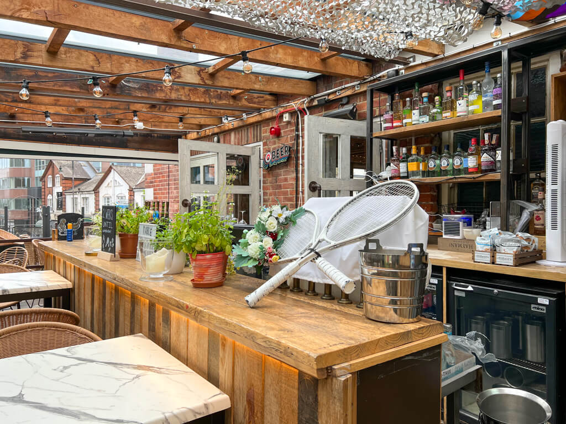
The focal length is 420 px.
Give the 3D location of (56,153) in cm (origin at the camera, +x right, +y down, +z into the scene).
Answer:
(-332, -85, 614)

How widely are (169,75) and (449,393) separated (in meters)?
2.68

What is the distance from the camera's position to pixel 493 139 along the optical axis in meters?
2.51

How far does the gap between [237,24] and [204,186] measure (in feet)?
7.62

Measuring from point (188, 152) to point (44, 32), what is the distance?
1.76m

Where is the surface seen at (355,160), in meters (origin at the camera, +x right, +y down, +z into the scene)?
(0.64, -0.45, 3.70)

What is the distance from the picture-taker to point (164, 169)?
6992mm

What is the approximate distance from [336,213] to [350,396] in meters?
0.51

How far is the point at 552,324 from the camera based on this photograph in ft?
6.10

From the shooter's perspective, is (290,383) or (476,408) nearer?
(290,383)

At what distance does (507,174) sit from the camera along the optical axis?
233 cm

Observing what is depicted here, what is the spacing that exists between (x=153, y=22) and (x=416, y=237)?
2.32m

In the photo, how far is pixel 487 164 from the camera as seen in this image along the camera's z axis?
2504mm

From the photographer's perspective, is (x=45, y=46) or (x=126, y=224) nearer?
(x=126, y=224)

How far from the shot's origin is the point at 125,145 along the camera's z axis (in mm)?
6535

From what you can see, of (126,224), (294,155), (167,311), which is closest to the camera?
(167,311)

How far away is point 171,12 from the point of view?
2334 millimetres

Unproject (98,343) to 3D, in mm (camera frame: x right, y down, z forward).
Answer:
(-564, 402, 1280)

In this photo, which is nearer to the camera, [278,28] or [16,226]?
[278,28]

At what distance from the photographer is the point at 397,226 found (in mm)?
1106

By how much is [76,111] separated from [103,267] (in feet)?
13.1

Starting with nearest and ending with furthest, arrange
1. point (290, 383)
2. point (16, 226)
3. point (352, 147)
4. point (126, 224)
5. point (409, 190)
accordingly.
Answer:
point (290, 383)
point (409, 190)
point (126, 224)
point (352, 147)
point (16, 226)

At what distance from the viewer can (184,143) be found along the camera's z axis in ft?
14.8
